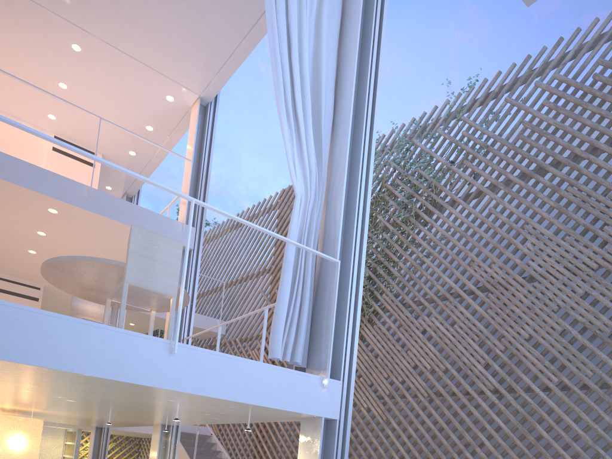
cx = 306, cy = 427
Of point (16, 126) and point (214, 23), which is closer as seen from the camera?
point (16, 126)

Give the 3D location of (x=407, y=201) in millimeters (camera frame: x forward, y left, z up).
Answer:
(4110, -847, 1890)

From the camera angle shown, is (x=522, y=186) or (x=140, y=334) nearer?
(x=140, y=334)

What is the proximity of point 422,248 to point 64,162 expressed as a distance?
3251 mm

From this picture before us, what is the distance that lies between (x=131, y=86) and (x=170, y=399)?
3.12 meters

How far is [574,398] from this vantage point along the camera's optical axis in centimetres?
417

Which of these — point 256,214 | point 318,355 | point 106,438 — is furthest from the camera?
point 256,214

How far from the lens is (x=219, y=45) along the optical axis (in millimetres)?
3247

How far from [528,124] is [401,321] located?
62.7 inches

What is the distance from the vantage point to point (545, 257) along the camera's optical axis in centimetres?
325

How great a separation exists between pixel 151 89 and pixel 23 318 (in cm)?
324

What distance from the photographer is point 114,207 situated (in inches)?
131

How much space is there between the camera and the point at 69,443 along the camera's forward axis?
20.7 ft

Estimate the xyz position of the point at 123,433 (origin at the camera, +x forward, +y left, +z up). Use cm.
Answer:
(599, 222, -7)

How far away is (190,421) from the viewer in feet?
9.87

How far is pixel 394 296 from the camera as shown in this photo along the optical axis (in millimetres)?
4155

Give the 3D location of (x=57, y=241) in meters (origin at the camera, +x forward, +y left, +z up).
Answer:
(3.76, 1.90, 1.42)

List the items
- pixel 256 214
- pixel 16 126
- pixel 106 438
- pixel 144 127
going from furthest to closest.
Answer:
pixel 256 214 → pixel 106 438 → pixel 144 127 → pixel 16 126

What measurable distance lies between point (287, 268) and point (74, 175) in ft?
11.5

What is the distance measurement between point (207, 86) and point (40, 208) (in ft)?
5.01

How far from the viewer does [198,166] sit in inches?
149

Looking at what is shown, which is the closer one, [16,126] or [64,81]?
[16,126]

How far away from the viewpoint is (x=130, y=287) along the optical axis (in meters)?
1.73
